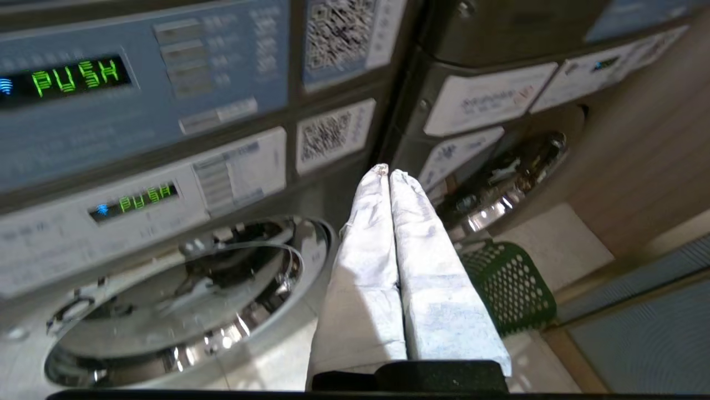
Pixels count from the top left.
<question>What's the distance from my viewpoint to pixel <476, 108>? Write numbers in words.</question>
<answer>Fifty-five centimetres</answer>
<question>Give the depth of pixel <645, 271> relative to the camera. Write numbers in words.</question>
<answer>Eighty-one centimetres</answer>
<question>Pixel <215, 227> and pixel <131, 58>: which one is nearer to the camera?</question>
<answer>Pixel <131, 58></answer>
<question>Estimate how far pixel <594, 73> lies from pixel <577, 271> in the physical scene. Write numbers in words.</question>
<answer>One hundred three centimetres</answer>
<question>More than 290 centimetres between the camera and pixel <577, 271>?</question>
<answer>Nope</answer>
<question>Say which is more distant from the camera: pixel <594, 73> or pixel <201, 203>.</question>
<answer>Pixel <594, 73></answer>
